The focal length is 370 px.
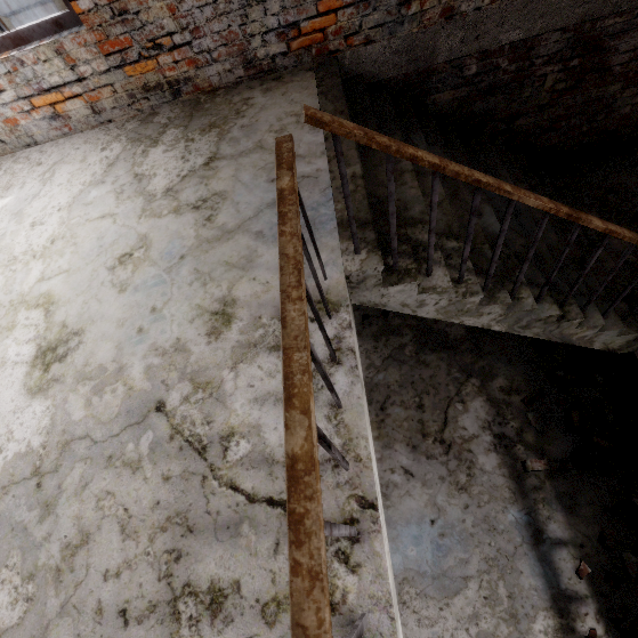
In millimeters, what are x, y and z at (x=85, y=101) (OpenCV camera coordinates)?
(-2164, -2007, 3409)

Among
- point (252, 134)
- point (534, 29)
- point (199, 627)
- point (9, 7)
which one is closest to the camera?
point (199, 627)

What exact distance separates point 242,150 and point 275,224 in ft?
3.02

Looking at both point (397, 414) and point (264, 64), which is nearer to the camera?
point (264, 64)

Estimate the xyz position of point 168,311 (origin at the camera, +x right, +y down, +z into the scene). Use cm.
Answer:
(-91, -4, 218)

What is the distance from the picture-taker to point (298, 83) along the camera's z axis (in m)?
3.19

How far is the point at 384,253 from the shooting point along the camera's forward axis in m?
2.31

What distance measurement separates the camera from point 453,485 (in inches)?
175

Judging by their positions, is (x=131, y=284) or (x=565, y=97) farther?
(x=565, y=97)

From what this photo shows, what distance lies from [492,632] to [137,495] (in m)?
4.12

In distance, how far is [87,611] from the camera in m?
1.44

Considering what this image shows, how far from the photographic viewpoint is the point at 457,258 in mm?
2521

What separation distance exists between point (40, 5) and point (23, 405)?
1960cm

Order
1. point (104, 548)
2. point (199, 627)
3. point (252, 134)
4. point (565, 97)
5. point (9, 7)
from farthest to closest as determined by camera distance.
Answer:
point (9, 7), point (565, 97), point (252, 134), point (104, 548), point (199, 627)

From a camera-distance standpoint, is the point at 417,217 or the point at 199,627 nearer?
the point at 199,627

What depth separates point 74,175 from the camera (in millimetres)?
3249

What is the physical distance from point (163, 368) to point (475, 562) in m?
4.12

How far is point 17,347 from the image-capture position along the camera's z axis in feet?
7.56

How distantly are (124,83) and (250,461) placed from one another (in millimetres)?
3540

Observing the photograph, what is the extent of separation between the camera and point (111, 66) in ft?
10.5

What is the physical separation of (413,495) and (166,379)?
3.74 m

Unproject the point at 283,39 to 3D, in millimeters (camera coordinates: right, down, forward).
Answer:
(-301, -2349, 3157)

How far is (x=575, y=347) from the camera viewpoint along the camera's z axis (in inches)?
197
